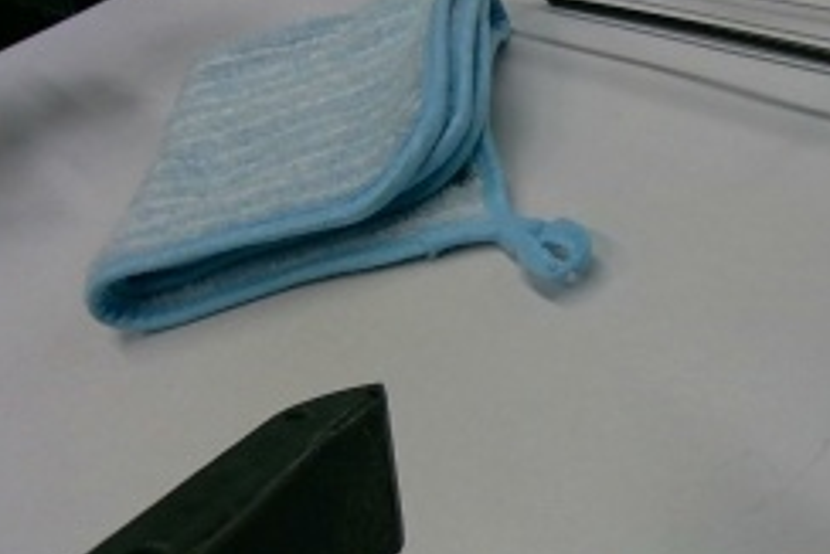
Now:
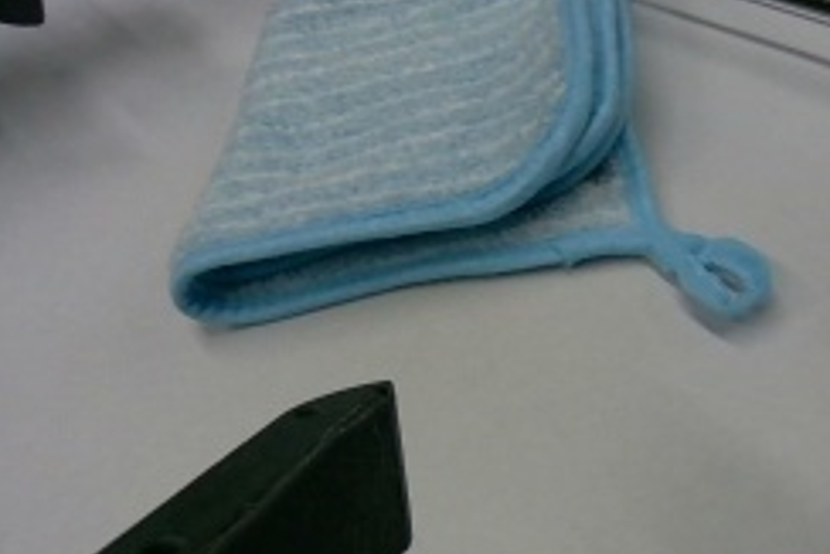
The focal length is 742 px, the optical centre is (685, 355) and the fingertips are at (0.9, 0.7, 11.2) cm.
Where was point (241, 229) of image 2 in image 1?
[147, 244]
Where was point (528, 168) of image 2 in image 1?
[389, 173]
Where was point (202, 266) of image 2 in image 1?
[111, 277]
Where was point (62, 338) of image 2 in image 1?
out of view
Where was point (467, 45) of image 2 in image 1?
[355, 79]
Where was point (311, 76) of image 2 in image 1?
[222, 116]
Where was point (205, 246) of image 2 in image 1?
[115, 260]
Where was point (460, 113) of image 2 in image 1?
[342, 135]
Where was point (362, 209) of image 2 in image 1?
[249, 218]
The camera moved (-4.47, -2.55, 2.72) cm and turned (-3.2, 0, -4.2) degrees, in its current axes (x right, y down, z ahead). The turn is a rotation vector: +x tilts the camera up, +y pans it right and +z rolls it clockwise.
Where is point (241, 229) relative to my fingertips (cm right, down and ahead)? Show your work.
Same point in image 1: (147, 244)
Lens distortion: small
With the camera's turn undone = (147, 244) rotated by (3.2, 0, 4.2) degrees = (152, 162)
Shift in x = 152 - 241 = -89 px
Pixels from centre = 152 - 685 = -533 px
Depth = (focal length · move right - pixels from centre · move ahead) / shift = (742 · (-4.47) - (-533) · 2.72) / (-89) = (-3316.74 - (-1449.76)) / (-89) = -1866.98 / (-89) = 21.0 cm
Right of the camera = (x - centre x) · depth / focal length = (241 - 685) · 21.0 / 742 = -12.6 cm
Down from the camera = (y - centre y) · depth / focal length = (229 - 355) · 21.0 / 742 = -3.6 cm
Offset = (right, down, depth) - fingertips = (-12.6, -3.6, 21.0) - (0.9, 0.7, 11.2) = (-13.5, -4.3, 9.8) cm
Is that point where the fingertips would close? no
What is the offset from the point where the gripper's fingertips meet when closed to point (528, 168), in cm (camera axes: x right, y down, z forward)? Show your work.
Same point in image 1: (389, 173)
Lens distortion: small
With the camera's turn undone = (389, 173) rotated by (3.2, 0, 4.2) degrees = (400, 107)
Shift in x = 400 - 528 = -128 px
Pixels from centre = 400 - 685 = -285 px
Depth = (focal length · move right - pixels from centre · move ahead) / shift = (742 · (-4.47) - (-285) · 2.72) / (-128) = (-3316.74 - (-775.2)) / (-128) = -2541.54 / (-128) = 19.9 cm
Right of the camera = (x - centre x) · depth / focal length = (528 - 685) · 19.9 / 742 = -4.2 cm
Down from the camera = (y - centre y) · depth / focal length = (168 - 355) · 19.9 / 742 = -5.0 cm
Offset = (right, down, depth) - fingertips = (-4.2, -5.0, 19.9) - (0.9, 0.7, 11.2) = (-5.1, -5.7, 8.7) cm
Is that point where the fingertips would close? no
